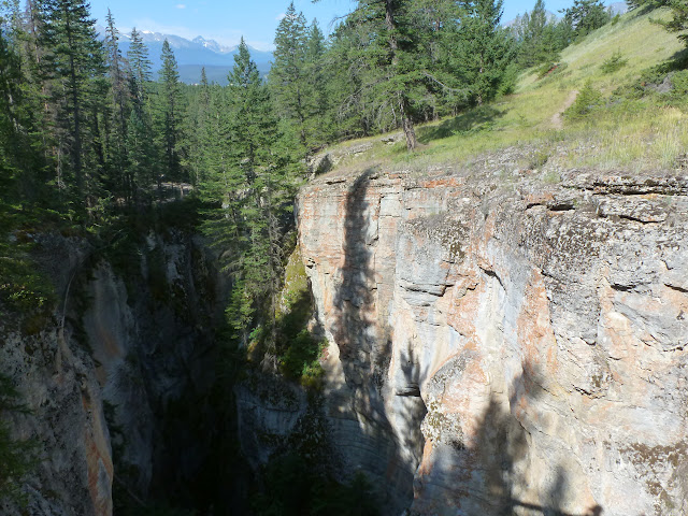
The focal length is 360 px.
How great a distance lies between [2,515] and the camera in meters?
6.73

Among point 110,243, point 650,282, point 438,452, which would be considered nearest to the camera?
point 650,282

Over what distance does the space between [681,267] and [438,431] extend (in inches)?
281

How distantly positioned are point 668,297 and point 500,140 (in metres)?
8.43

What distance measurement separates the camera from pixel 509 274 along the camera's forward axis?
826cm

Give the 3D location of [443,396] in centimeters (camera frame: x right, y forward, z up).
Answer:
(282, 1012, -392)

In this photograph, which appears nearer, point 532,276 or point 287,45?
point 532,276

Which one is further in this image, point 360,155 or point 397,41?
point 360,155

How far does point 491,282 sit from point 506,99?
1908 centimetres

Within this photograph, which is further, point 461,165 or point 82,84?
point 82,84

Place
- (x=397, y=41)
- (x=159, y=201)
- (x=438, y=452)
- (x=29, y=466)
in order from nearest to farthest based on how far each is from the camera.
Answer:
(x=29, y=466)
(x=438, y=452)
(x=397, y=41)
(x=159, y=201)

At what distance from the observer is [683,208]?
5484mm

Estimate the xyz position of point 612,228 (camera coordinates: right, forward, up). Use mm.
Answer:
(4515, 6004, 498)

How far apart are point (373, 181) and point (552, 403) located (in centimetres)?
1005

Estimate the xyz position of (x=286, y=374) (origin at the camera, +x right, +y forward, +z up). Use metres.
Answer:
(-2.86, 17.73, -5.80)

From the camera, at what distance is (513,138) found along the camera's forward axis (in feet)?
40.2

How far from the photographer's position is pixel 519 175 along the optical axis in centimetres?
906

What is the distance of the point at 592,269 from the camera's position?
6.23m

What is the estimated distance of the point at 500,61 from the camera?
73.0ft

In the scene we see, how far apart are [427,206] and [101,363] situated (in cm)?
1570

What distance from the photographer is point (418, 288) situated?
37.6 feet

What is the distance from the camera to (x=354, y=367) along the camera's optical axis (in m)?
16.8

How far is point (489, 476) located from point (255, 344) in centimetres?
1386
